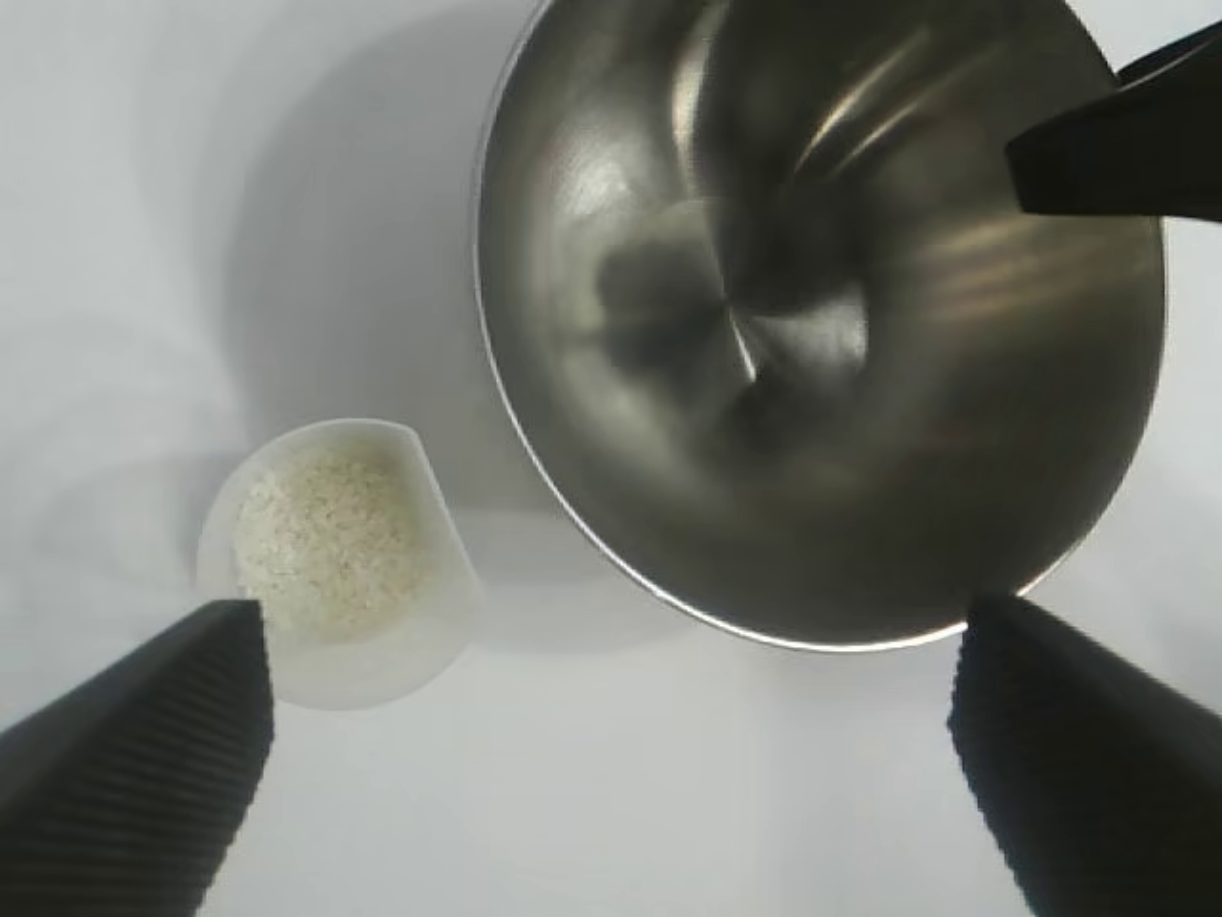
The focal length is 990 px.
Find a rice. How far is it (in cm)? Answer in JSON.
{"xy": [329, 553], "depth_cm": 30.1}
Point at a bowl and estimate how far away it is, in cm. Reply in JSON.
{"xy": [392, 663], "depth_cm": 30.4}
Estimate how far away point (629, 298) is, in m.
0.342
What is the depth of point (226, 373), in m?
0.312
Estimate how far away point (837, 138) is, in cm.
33.8
